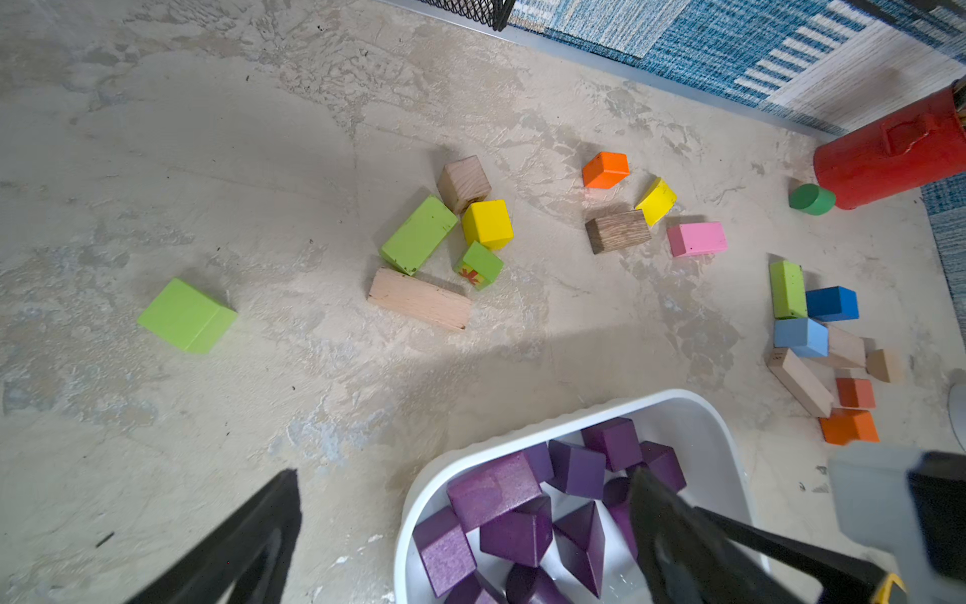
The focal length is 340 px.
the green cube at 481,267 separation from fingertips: 6.7 in
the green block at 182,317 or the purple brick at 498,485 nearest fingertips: The purple brick
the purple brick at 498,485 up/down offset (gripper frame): Down: 4.9 in
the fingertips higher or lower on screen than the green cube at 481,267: Lower
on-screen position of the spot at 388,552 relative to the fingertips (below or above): Below
